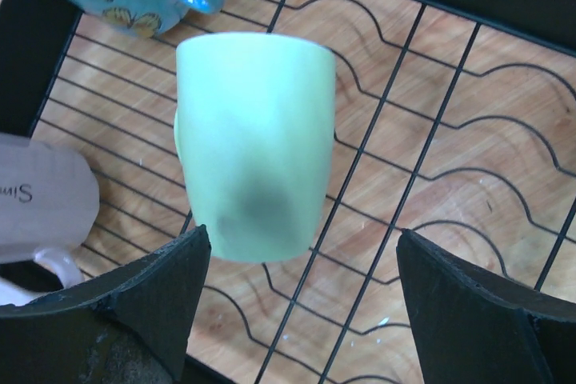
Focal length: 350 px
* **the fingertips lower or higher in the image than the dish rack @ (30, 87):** lower
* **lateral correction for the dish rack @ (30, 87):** left
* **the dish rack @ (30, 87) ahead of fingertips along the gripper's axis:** 14.9 cm
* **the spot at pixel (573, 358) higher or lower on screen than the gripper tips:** lower
